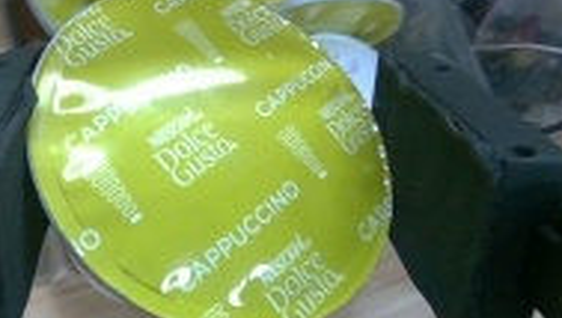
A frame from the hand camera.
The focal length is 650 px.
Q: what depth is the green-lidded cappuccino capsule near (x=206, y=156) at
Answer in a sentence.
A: From where the picture was taken, the green-lidded cappuccino capsule near (x=206, y=156) is about 7.6 cm away.
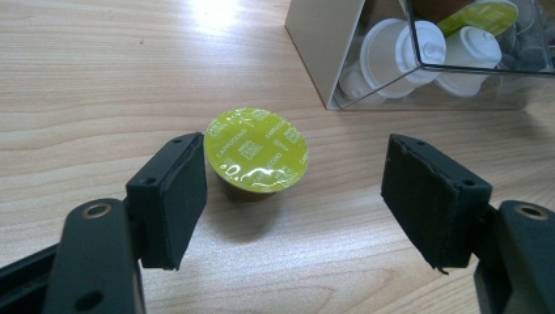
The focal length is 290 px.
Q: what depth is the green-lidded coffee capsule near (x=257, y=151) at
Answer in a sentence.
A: From where the picture was taken, the green-lidded coffee capsule near (x=257, y=151) is about 14.1 cm away.
